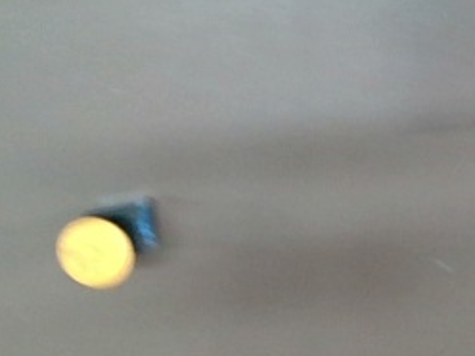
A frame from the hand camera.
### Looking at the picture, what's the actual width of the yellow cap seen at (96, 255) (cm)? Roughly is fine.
4 cm.

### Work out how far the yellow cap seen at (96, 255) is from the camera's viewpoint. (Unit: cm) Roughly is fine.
40 cm.

